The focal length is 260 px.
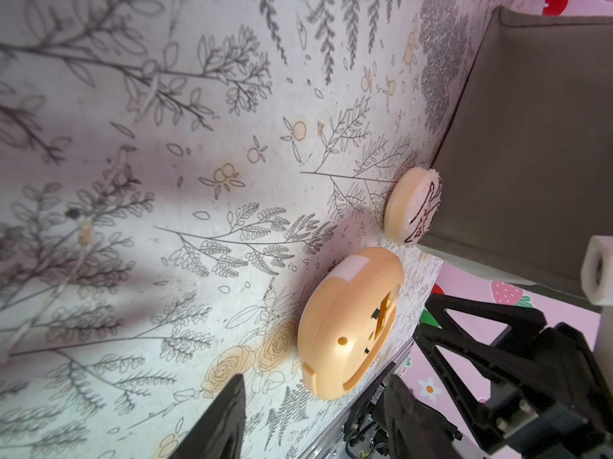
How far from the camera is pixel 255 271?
12.7cm

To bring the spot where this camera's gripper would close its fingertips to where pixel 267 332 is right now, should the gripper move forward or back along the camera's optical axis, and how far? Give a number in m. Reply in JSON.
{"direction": "forward", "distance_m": 0.058}

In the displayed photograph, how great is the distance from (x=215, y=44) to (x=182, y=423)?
0.493 ft

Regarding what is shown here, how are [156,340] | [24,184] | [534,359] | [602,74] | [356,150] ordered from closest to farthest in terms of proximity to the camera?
1. [24,184]
2. [156,340]
3. [356,150]
4. [534,359]
5. [602,74]

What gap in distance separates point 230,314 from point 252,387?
6.3 centimetres

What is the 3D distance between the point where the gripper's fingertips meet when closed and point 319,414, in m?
0.224

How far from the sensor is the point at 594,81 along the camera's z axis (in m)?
0.208

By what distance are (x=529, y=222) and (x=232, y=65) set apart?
267 millimetres

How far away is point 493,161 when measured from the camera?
244 mm

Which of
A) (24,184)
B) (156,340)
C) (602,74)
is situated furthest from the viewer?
(602,74)

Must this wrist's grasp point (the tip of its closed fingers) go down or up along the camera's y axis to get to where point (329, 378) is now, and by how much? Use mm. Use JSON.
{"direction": "down", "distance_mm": 31}

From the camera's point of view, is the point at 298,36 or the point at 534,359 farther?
the point at 534,359

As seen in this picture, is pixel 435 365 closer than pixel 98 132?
No

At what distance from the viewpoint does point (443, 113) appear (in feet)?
0.826

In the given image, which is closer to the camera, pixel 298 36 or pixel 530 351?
pixel 298 36

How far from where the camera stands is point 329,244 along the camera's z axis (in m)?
0.171

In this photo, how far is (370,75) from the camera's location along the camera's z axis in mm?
144

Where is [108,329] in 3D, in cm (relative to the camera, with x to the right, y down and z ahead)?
(-6.4, 3.1, 8.6)

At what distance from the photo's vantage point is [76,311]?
7.8 centimetres

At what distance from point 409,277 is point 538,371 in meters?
0.225

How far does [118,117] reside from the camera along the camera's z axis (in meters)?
0.071

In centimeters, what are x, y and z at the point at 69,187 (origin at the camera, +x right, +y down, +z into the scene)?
(-5.9, -1.0, 6.8)

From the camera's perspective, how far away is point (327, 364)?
14.8 centimetres

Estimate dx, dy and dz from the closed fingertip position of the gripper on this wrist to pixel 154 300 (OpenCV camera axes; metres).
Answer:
(-0.059, -0.030, 0.001)

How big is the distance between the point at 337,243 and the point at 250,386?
0.329 ft

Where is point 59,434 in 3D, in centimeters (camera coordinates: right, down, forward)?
(-8.0, 6.2, 8.5)

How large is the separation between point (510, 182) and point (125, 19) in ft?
0.951
